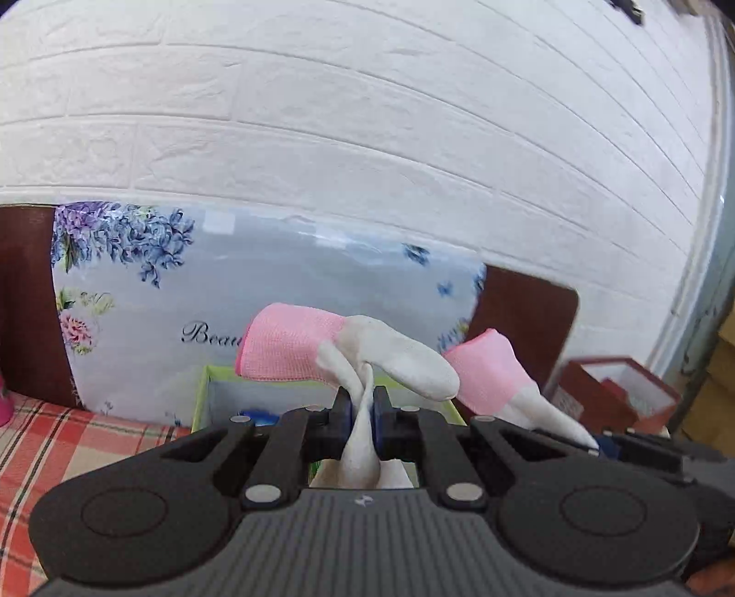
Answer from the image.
Which object lies further away from the lens, the surface at (223, 200) or the surface at (200, 539)?

I think the surface at (223, 200).

Can you tell how far the surface at (370, 179) is from the camera? I need it in cm.

Roughly 32.2 centimetres from the viewpoint.

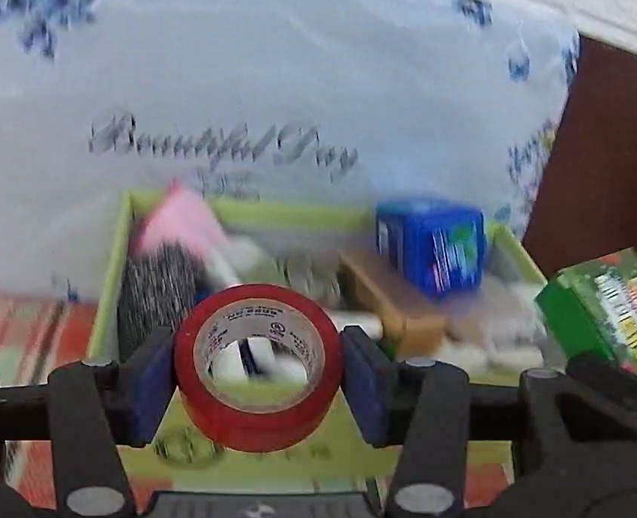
Which object lies further away from the lens, the surface at (483, 157) or the surface at (194, 26)?

I think the surface at (483, 157).

Can you tell how far the surface at (44, 262) is from the camera? I need it in cm.

Roughly 36.0 centimetres from the viewpoint.

